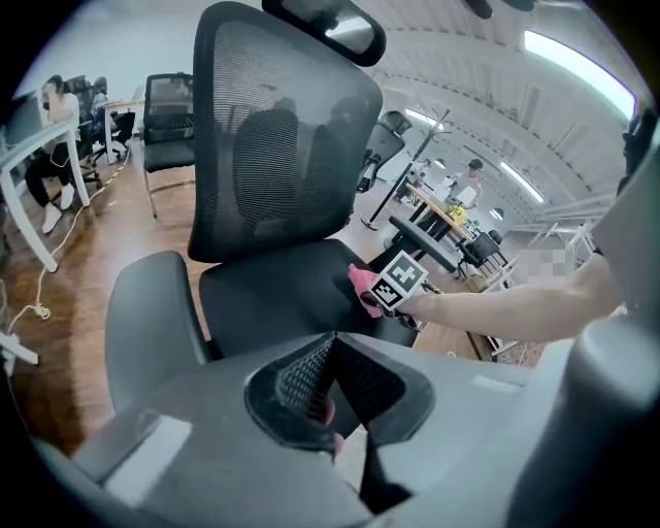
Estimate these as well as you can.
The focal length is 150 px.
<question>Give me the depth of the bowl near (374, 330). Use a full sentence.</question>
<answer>I don't see any bowl in this image.</answer>
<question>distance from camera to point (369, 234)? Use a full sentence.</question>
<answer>In camera coordinates, point (369, 234) has a depth of 72.8 inches.</answer>
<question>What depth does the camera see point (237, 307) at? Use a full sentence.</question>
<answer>The distance from the camera to point (237, 307) comes out to 10.8 inches.</answer>
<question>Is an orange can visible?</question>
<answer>no</answer>
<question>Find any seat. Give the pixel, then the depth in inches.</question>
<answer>(272, 299), 12.6 inches</answer>
